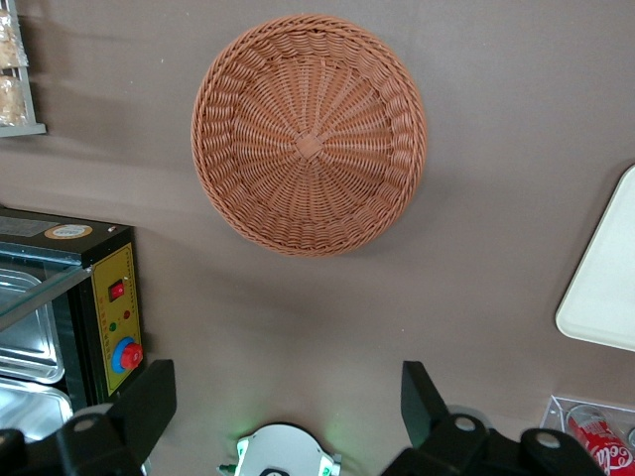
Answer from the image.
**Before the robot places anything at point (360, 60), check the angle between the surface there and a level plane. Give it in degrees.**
60 degrees.

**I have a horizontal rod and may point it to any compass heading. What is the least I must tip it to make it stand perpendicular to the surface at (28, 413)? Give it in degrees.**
87 degrees.

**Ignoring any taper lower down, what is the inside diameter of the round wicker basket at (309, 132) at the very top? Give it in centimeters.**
27 cm.

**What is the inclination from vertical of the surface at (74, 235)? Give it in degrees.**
0 degrees.

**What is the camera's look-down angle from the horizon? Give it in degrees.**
68 degrees.

